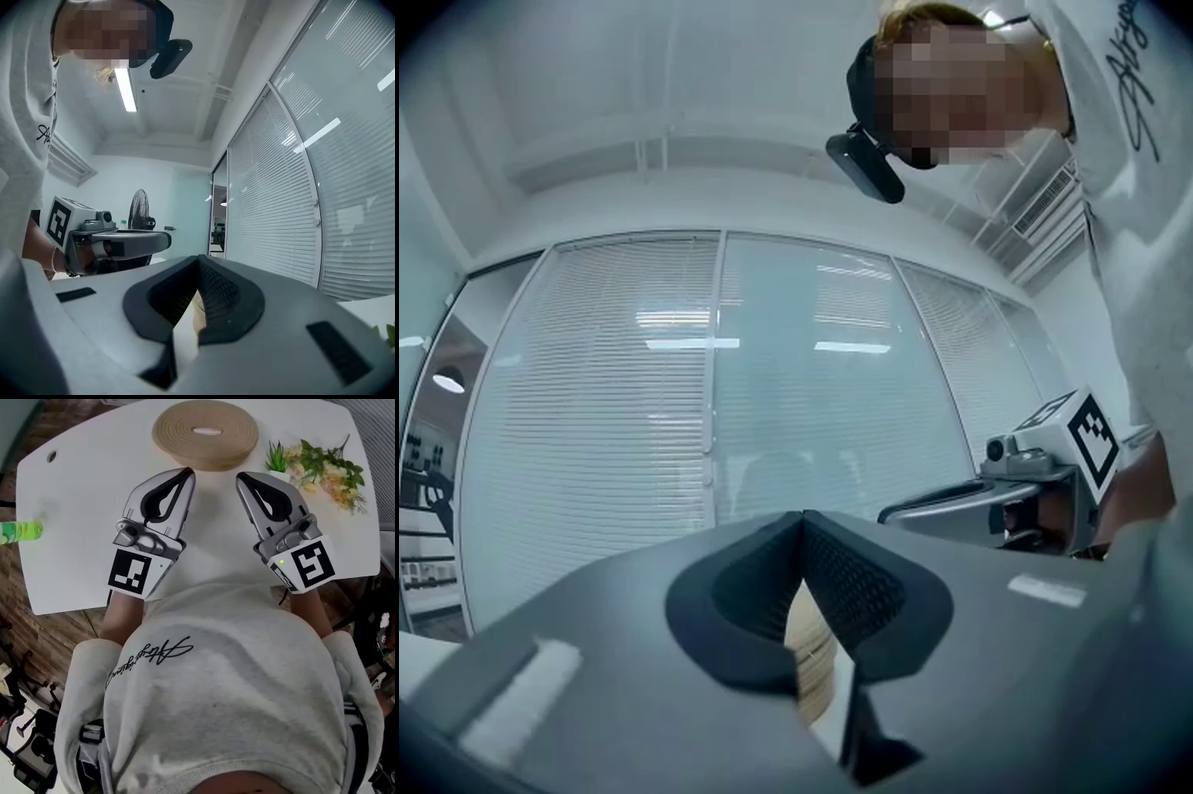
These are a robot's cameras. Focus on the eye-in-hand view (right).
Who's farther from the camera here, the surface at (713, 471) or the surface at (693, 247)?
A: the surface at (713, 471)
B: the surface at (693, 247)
B
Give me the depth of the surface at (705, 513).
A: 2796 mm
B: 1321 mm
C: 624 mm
C
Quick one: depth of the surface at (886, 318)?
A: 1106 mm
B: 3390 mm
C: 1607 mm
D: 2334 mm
A
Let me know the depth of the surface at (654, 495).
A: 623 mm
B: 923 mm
A
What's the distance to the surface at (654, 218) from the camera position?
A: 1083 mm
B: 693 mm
A
